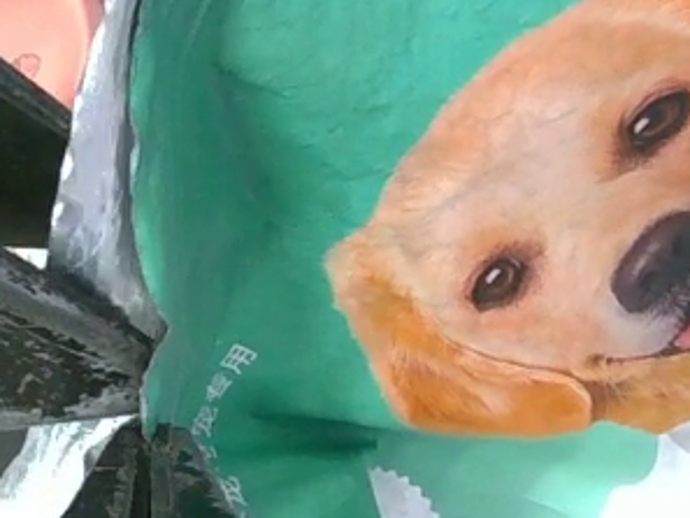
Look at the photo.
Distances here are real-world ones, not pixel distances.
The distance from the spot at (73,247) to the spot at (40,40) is 43.3 centimetres.
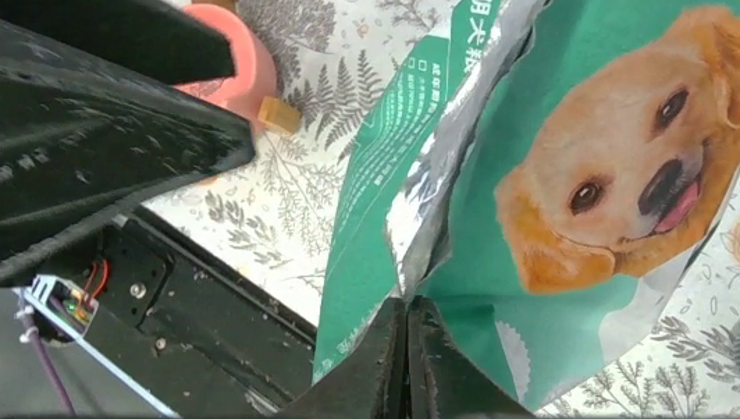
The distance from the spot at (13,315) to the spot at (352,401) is 65.8 centimetres.
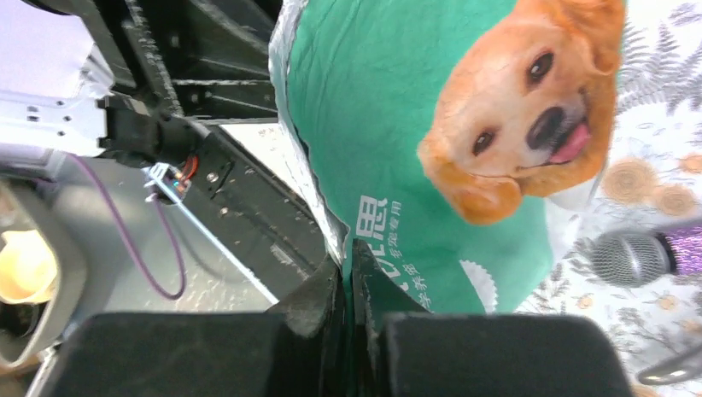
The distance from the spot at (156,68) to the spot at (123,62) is 1.3 centimetres.
